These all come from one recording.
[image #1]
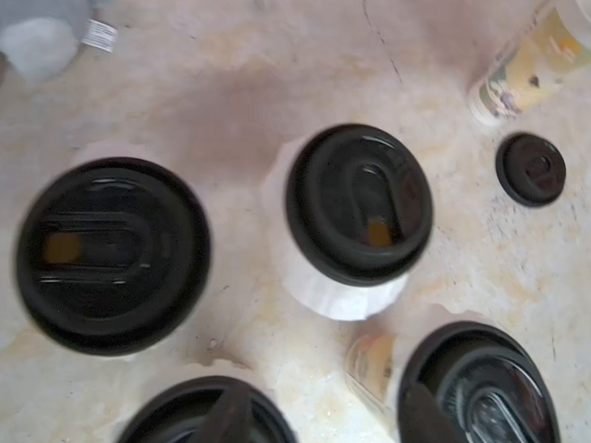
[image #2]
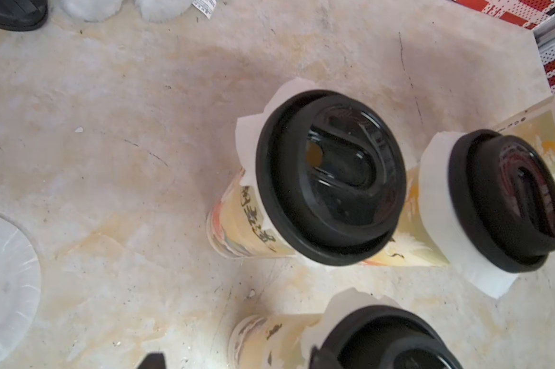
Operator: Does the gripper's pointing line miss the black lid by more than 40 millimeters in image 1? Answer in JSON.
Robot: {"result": false}
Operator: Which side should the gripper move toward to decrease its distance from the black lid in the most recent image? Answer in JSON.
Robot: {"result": "right"}
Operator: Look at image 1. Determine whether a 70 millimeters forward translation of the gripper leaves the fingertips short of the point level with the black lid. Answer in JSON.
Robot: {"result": true}
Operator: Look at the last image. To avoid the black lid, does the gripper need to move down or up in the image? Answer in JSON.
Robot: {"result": "down"}
